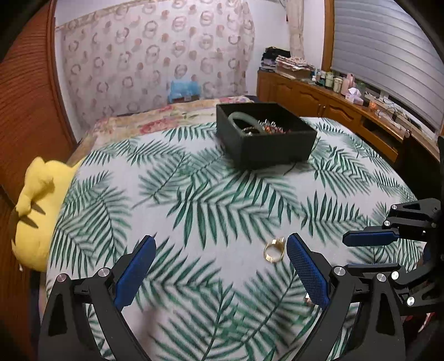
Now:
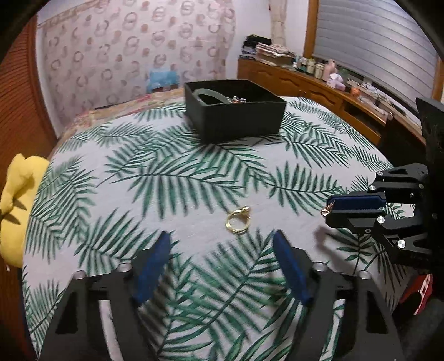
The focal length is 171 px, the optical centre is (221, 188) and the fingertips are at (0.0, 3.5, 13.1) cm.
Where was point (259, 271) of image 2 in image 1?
[291, 296]
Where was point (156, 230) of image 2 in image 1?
[198, 258]
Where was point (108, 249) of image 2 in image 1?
[150, 274]
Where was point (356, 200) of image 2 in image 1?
[371, 236]
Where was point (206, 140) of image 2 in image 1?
[241, 166]
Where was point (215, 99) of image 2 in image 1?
[249, 125]
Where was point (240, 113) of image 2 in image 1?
[275, 143]
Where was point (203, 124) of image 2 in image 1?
[240, 154]
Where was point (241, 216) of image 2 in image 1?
[276, 246]
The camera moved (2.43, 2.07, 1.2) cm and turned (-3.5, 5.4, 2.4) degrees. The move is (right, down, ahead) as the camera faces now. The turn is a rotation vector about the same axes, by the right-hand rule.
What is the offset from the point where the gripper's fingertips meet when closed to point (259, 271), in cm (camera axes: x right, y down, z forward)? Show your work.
In image 1: (291, 296)
Lens distortion: too large to triangulate
Depth ~ 12.2 cm
Right of the camera ~ 3.0 cm
Down from the camera ~ 6.6 cm
From the fingertips = (right, down, depth) - fingertips = (3.0, 6.6, 12.2) - (0.0, 3.5, 13.1) = (3.0, 3.1, -0.9) cm
Would closing now pinch that exact spot? no
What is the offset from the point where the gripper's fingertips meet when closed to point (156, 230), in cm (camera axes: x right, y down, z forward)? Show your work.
In image 1: (198, 258)
Lens distortion: too large to triangulate
Depth ~ 14.1 cm
Right of the camera ~ -5.8 cm
Down from the camera ~ 3.7 cm
From the fingertips = (right, down, depth) - fingertips = (-5.8, 3.7, 14.1) - (0.0, 3.5, 13.1) = (-5.8, 0.2, 1.0) cm
Would closing now pinch that exact spot? no
